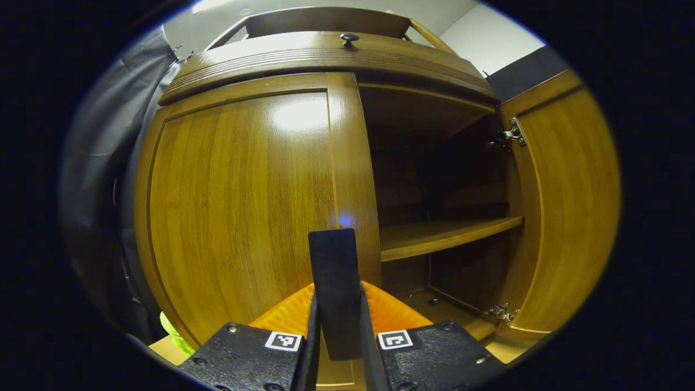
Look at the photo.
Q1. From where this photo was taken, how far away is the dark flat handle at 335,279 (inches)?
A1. Maybe 4.1 inches.

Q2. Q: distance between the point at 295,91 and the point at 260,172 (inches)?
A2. Looks like 3.8 inches.

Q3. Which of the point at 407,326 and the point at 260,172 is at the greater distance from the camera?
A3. It's the point at 260,172.

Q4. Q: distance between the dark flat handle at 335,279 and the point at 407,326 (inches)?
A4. My estimate is 2.1 inches.

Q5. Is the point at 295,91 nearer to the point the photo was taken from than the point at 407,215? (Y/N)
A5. Y

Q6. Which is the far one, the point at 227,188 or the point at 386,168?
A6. The point at 386,168 is more distant.

